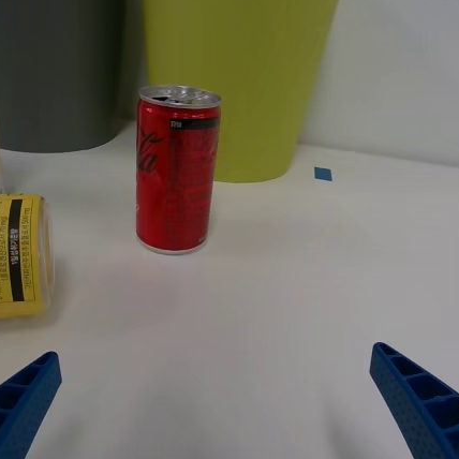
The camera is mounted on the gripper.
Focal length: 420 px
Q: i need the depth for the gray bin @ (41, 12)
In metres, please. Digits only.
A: 0.363
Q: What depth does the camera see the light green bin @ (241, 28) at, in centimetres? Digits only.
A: 34.1
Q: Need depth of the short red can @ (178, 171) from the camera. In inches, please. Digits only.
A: 10.3
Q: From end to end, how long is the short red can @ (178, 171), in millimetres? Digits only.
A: 114
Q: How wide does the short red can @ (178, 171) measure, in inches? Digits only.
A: 2.0
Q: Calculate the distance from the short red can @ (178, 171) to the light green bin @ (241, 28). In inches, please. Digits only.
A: 6.2
